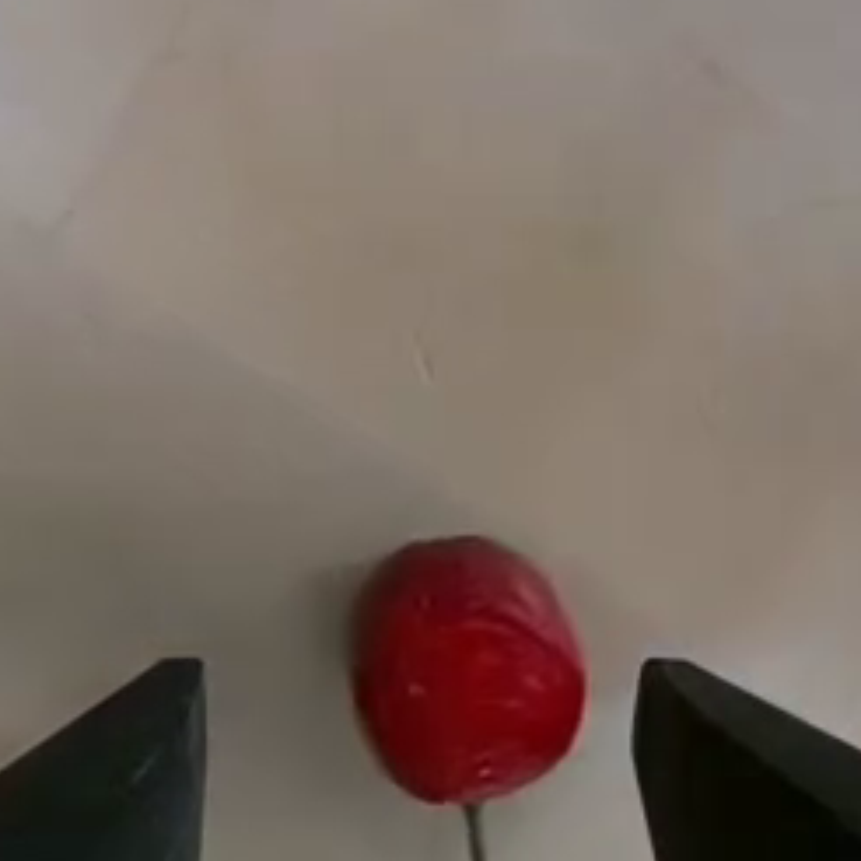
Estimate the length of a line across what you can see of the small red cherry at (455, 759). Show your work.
True span ≈ 1.7 cm
Edges: (386, 772), (576, 739)
Apparent span = √((576 - 386)² + (772 - 739)²) = 193 px
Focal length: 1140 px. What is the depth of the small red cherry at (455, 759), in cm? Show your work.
Distance from the camera = focal length · true span / apparent span = 1140 · 1.7 / 193 = 10.0 cm
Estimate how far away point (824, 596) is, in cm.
11.5
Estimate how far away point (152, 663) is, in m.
0.116
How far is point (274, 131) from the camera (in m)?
0.100
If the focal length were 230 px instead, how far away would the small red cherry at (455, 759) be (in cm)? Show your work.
Distance from the camera = focal length · true span / apparent span = 230 · 1.7 / 193 = 2.0 cm
